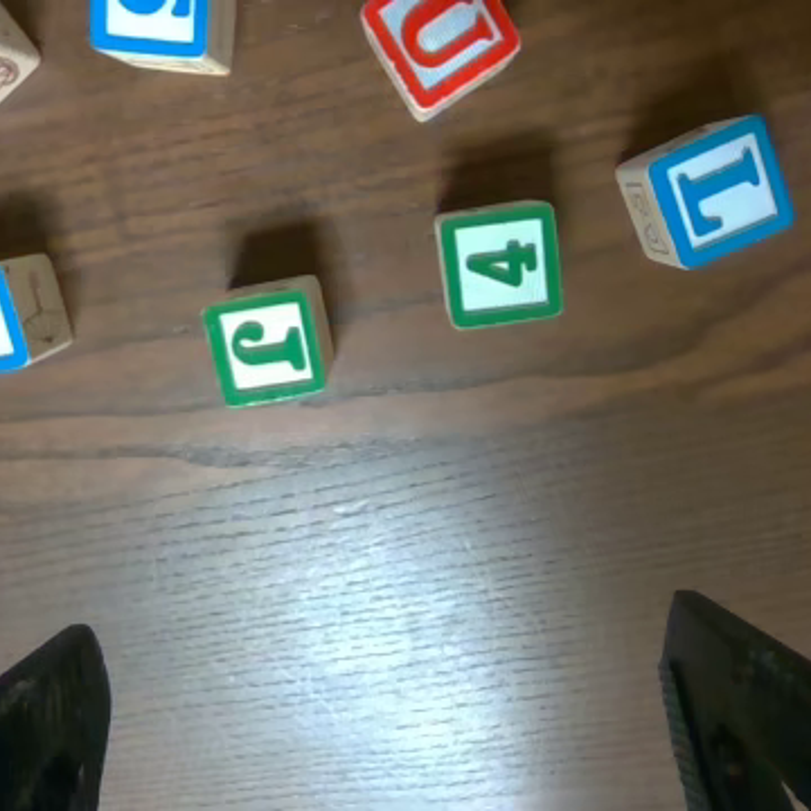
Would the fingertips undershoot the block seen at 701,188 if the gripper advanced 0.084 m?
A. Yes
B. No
A

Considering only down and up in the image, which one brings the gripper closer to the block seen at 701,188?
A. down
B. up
B

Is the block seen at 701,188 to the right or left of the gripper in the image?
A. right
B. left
A

